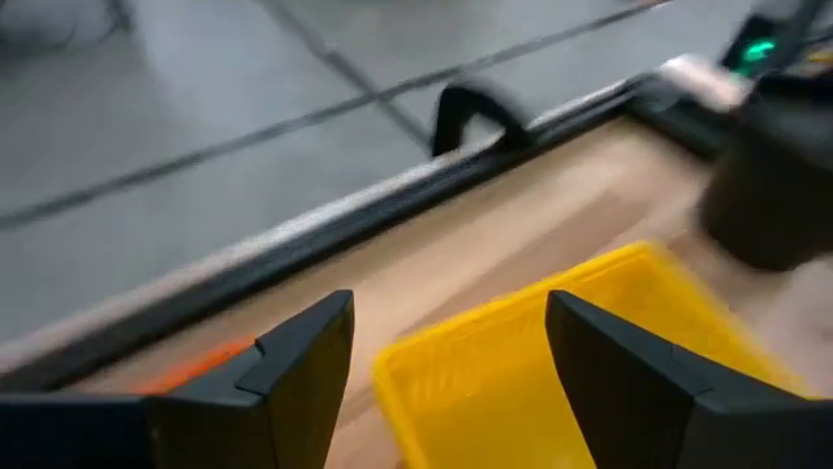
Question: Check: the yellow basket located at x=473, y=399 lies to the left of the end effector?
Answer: no

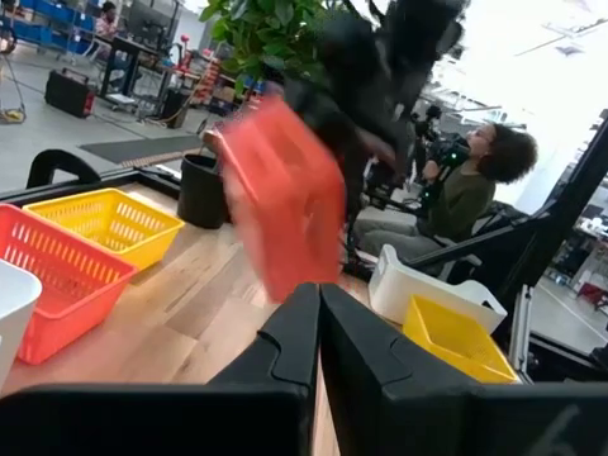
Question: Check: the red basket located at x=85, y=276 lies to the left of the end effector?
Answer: yes

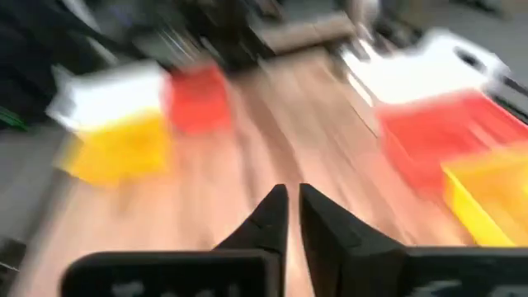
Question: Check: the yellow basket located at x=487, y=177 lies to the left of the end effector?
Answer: no

